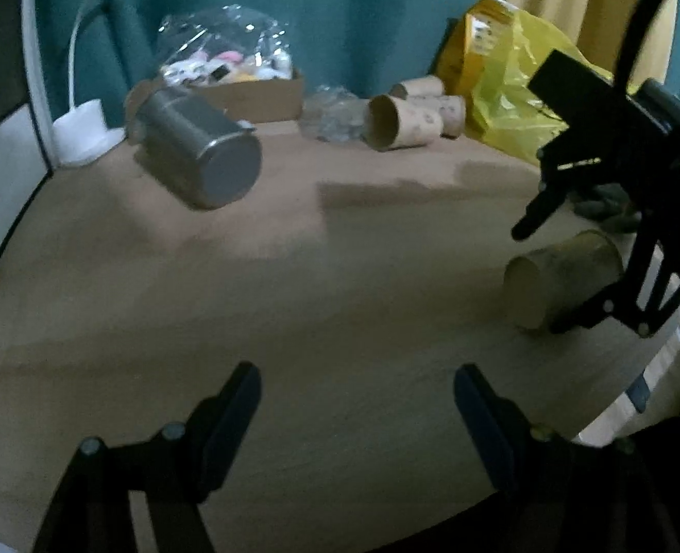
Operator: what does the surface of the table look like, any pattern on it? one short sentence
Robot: it's a plain brownish surface with faint streaks and some shadows across it.
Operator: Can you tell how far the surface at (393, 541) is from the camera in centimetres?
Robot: Close to 11cm.
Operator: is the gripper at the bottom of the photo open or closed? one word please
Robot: open
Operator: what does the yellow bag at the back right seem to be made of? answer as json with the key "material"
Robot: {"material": "plastic"}
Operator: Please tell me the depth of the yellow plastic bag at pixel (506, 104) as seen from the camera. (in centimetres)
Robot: About 39cm from the camera.
